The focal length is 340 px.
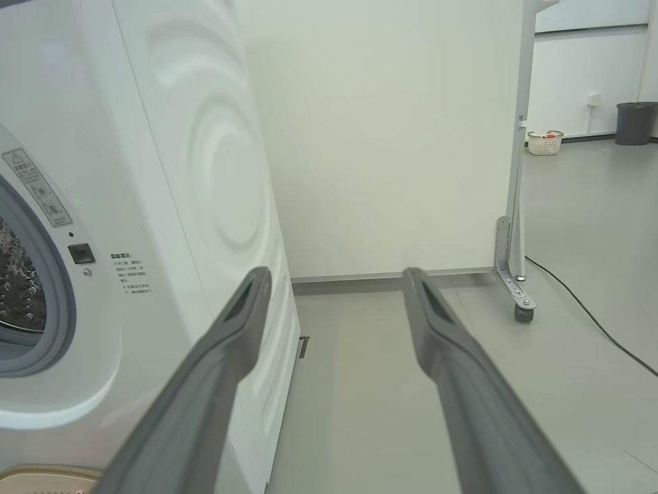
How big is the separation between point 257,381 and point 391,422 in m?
0.313

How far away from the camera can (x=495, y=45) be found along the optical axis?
2.682 ft

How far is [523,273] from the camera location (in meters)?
1.073

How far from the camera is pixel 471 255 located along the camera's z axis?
104.5 cm

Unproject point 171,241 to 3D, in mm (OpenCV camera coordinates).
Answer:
(-168, -6, 351)

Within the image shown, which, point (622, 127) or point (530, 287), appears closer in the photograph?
point (530, 287)

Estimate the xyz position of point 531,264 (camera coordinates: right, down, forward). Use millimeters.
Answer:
(713, 62, 1206)

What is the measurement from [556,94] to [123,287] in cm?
373.5

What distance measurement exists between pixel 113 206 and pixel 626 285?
4.318ft

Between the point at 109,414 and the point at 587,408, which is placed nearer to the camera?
the point at 109,414

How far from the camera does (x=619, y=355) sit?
0.764m

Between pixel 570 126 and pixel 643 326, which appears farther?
pixel 570 126

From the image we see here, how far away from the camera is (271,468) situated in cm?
58.7

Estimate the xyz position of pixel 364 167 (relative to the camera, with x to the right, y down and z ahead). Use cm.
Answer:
(9.1, -22.1, 95.9)

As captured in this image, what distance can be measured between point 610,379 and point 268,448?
0.738 m

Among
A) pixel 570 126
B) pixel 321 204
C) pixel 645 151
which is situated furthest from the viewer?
pixel 570 126

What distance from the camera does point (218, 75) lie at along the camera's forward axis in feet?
1.756

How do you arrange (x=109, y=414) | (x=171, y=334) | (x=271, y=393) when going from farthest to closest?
(x=271, y=393)
(x=109, y=414)
(x=171, y=334)

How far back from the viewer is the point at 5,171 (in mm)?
327

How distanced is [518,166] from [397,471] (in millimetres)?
814

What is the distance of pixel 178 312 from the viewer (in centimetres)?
35.8

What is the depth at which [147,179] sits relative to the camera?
32.3cm

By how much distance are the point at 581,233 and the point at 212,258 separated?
1512 millimetres
